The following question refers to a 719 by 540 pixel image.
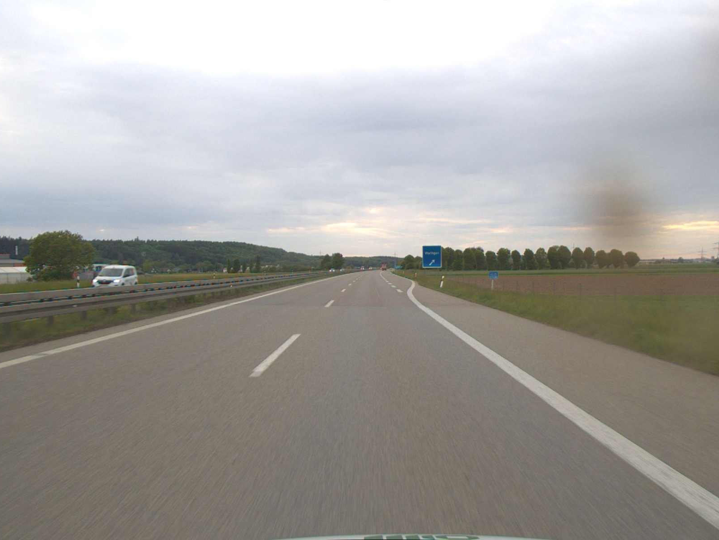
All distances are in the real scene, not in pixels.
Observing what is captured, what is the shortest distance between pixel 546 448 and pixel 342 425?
6.65 ft

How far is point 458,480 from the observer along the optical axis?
5250mm

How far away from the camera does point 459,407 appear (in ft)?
26.1

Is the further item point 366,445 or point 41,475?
point 366,445

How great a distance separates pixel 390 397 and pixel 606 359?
5408 mm

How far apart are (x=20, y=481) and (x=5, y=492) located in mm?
284

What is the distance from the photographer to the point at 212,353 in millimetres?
12863

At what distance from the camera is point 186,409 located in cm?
786

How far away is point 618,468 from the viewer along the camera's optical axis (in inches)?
220

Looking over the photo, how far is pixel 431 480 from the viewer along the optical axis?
531 centimetres

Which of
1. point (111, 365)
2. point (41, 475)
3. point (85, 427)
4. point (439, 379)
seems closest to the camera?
point (41, 475)

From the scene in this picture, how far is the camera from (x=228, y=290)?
133 ft

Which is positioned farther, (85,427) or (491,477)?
(85,427)

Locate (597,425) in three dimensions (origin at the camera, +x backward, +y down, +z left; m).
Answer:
(-7.10, 1.47, -2.35)

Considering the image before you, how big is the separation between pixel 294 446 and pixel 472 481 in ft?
5.64

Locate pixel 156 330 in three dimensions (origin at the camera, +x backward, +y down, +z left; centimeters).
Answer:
(-1733, 138, 479)

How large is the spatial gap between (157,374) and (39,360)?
8.67ft

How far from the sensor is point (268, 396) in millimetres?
8646

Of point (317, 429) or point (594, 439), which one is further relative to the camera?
point (317, 429)

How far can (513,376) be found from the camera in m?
10.2

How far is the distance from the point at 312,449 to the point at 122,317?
15145mm

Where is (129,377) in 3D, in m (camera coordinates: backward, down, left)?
(-10.13, 1.42, 3.18)

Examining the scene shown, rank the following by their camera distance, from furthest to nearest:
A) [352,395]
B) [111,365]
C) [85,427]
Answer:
1. [111,365]
2. [352,395]
3. [85,427]
